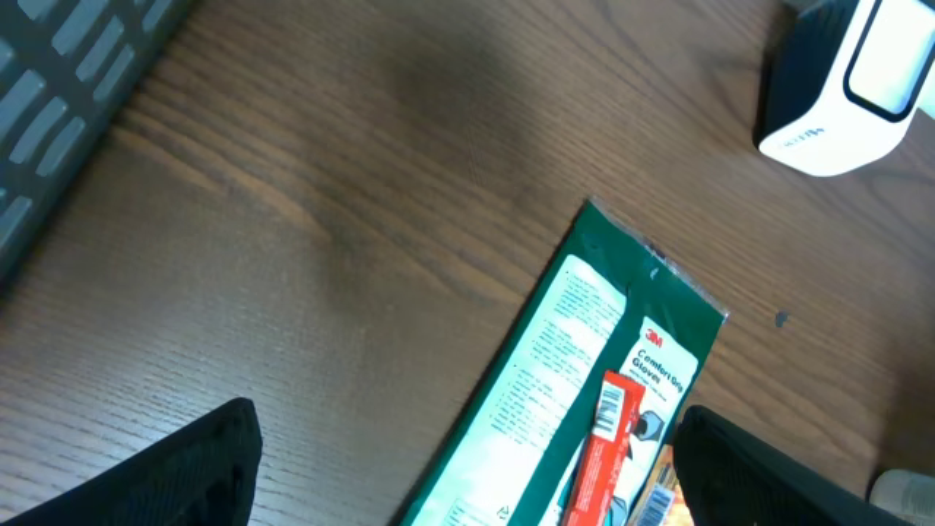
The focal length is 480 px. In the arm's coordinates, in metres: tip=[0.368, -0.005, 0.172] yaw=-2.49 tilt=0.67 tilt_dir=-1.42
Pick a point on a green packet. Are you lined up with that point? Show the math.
Green packet: at (618, 314)
Where the gripper would land if lowered straight down: (351, 361)
Error right in the image ≈ 0.168 m
Error up in the image ≈ 0.029 m
Image right, in the arm's axes = (cos(yaw), sin(yaw)) = (cos(-2.49), sin(-2.49)) = (-0.795, -0.606)
Image up, in the arm's axes = (-sin(yaw), cos(yaw)) = (0.606, -0.795)
Move = error right × image right + error up × image up = 0.168 × (-0.795, -0.606) + 0.029 × (0.606, -0.795) = (-0.116, -0.125) m
Target = tip + move = (0.368, -0.005) + (-0.116, -0.125) = (0.252, -0.130) m
Distance to move = √((-0.116)² + (-0.125)²) = 0.171 m
Lined up (within 0.02 m)? 0.171 ≥ 0.02, so no
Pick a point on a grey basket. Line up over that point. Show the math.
Grey basket: at (79, 44)
Where the gripper would land if lowered straight down: (351, 361)
Error right in the image ≈ -0.106 m
Error up in the image ≈ 0.113 m
Image right, in the arm's axes = (cos(yaw), sin(yaw)) = (cos(-2.49), sin(-2.49)) = (-0.795, -0.606)
Image up, in the arm's axes = (-sin(yaw), cos(yaw)) = (0.606, -0.795)
Move = error right × image right + error up × image up = -0.106 × (-0.795, -0.606) + 0.113 × (0.606, -0.795) = (0.153, -0.026) m
Target = tip + move = (0.368, -0.005) + (0.153, -0.026) = (0.521, -0.031) m
Distance to move = √(0.153² + (-0.026)²) = 0.155 m
Lined up to begin with (within 0.02 m)? 0.155 ≥ 0.02, so no
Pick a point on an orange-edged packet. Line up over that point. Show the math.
Orange-edged packet: at (621, 392)
Where the gripper would land if lowered straight down: (351, 361)
Error right in the image ≈ 0.167 m
Error up in the image ≈ -0.020 m
Image right, in the arm's axes = (cos(yaw), sin(yaw)) = (cos(-2.49), sin(-2.49)) = (-0.795, -0.606)
Image up, in the arm's axes = (-sin(yaw), cos(yaw)) = (0.606, -0.795)
Move = error right × image right + error up × image up = 0.167 × (-0.795, -0.606) + (-0.020) × (0.606, -0.795) = (-0.145, -0.085) m
Target = tip + move = (0.368, -0.005) + (-0.145, -0.085) = (0.223, -0.090) m
Distance to move = √((-0.145)² + (-0.085)²) = 0.168 m
Lined up to begin with (within 0.02 m)? 0.168 ≥ 0.02, so no
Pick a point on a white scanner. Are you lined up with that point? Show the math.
White scanner: at (852, 63)
Where the gripper would land if lowered straight down: (351, 361)
Error right in the image ≈ 0.327 m
Error up in the image ≈ 0.207 m
Image right, in the arm's axes = (cos(yaw), sin(yaw)) = (cos(-2.49), sin(-2.49)) = (-0.795, -0.606)
Image up, in the arm's axes = (-sin(yaw), cos(yaw)) = (0.606, -0.795)
Move = error right × image right + error up × image up = 0.327 × (-0.795, -0.606) + 0.207 × (0.606, -0.795) = (-0.135, -0.363) m
Target = tip + move = (0.368, -0.005) + (-0.135, -0.363) = (0.233, -0.368) m
Distance to move = √((-0.135)² + (-0.363)²) = 0.387 m
Lined up (within 0.02 m)? 0.387 ≥ 0.02, so no
